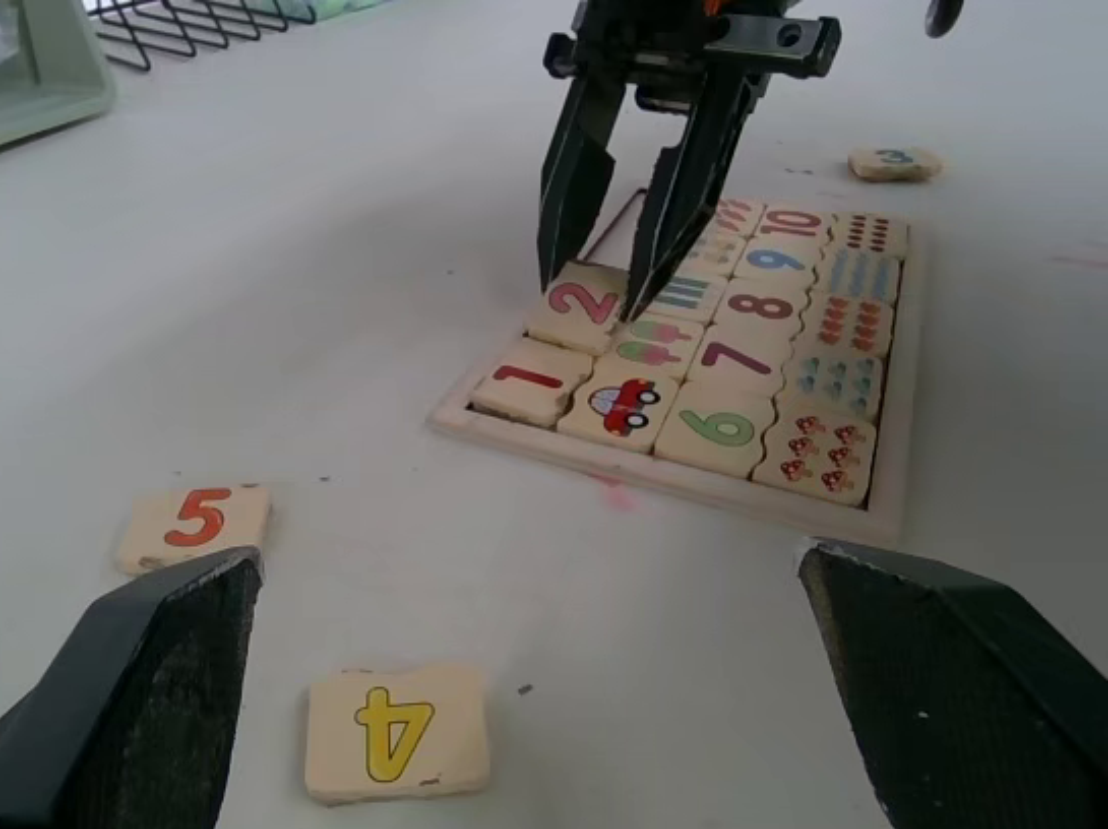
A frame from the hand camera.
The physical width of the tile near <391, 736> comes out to 3cm.
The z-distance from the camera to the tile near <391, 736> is 15cm.
